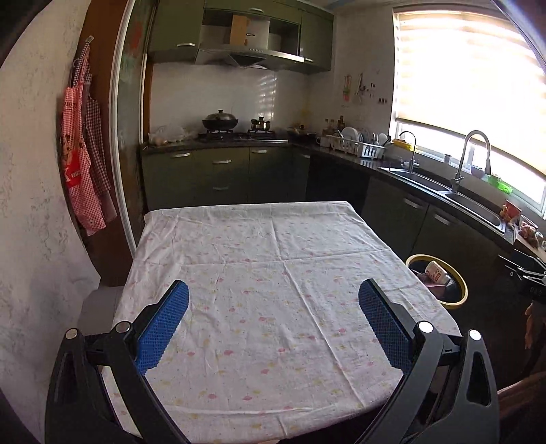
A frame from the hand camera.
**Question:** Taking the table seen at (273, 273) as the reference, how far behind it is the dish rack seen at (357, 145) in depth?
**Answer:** 101.6 centimeters

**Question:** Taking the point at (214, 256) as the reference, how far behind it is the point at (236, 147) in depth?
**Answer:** 115.5 centimeters

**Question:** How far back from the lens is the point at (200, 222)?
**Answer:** 52.1 centimeters

